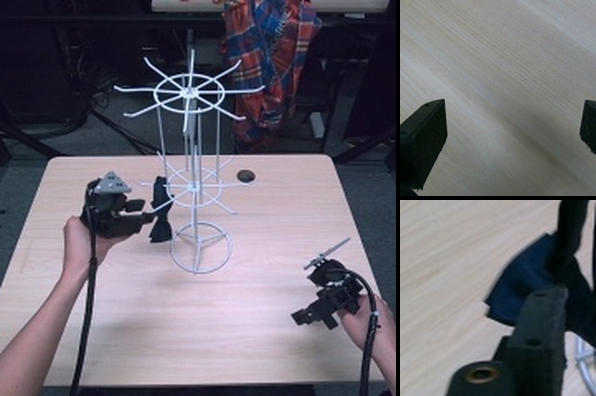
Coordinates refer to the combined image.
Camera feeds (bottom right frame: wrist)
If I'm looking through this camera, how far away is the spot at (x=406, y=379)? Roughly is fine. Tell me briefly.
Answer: Close to 0.30 m.
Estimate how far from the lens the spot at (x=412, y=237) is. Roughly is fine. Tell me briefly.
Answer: It's 0.40 m away.
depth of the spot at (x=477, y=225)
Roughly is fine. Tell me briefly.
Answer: That's 0.39 m.
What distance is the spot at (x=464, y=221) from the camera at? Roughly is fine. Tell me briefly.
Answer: Roughly 0.40 m from the viewpoint.
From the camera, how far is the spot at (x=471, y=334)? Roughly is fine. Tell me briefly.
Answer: Around 0.31 m.
